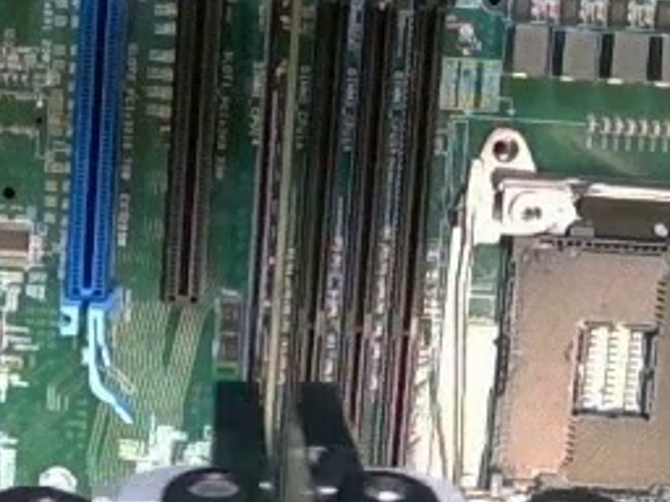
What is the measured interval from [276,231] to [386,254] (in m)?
0.024

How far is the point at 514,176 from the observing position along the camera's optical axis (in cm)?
22.9

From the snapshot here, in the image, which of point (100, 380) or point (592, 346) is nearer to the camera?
point (100, 380)

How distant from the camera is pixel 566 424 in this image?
9.52 inches

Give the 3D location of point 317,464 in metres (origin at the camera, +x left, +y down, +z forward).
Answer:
(0.002, 0.026, 0.131)

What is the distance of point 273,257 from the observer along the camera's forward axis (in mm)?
228

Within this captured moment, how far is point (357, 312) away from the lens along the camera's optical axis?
23.2 cm

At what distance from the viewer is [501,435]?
241mm

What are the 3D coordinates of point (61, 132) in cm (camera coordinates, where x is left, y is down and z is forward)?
(6.0, -2.6, 21.9)

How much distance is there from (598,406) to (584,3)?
3.48 inches

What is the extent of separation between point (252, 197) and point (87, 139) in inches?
1.50

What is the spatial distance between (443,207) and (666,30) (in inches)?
2.40

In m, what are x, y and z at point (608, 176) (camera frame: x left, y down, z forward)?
(-0.059, -0.017, 0.233)

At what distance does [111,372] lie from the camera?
231 millimetres

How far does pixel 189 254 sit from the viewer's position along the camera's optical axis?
0.730 feet

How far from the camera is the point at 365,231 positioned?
0.228m

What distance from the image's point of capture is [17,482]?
0.768 feet

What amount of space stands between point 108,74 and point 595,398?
12.8 cm

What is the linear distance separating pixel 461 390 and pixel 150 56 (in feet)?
0.320
